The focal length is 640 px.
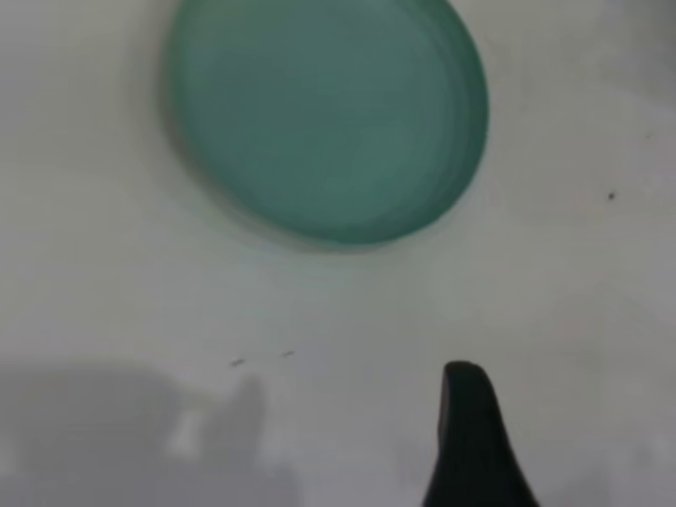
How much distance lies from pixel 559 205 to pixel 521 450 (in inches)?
6.56

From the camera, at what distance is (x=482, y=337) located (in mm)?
408

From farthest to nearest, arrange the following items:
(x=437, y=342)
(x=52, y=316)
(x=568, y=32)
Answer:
1. (x=568, y=32)
2. (x=437, y=342)
3. (x=52, y=316)

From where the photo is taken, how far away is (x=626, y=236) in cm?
46.3

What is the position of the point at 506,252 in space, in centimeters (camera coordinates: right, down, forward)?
(10.6, -0.5, 42.7)

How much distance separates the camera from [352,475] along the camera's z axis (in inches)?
14.29

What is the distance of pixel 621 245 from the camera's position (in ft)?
1.507

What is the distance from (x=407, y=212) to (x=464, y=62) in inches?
4.49

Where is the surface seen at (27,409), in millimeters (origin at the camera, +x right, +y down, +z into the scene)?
(-153, 72, 315)

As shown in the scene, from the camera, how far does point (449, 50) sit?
43.4cm

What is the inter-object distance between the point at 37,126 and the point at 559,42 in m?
0.356

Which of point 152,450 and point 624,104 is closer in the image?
point 152,450

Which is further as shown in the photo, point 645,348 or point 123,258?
point 645,348

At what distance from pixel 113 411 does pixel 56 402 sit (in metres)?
0.027

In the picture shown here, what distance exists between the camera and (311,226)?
38.0cm

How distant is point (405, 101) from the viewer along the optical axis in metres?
0.421

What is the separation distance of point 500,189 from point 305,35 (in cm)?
16.1

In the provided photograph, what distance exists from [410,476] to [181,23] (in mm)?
290

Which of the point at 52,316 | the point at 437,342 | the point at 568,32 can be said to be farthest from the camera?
the point at 568,32

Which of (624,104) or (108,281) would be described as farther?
(624,104)

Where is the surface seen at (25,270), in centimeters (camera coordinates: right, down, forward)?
(-16.0, 0.5, 32.8)

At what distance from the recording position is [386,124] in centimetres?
41.3

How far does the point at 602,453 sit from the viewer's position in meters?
0.422
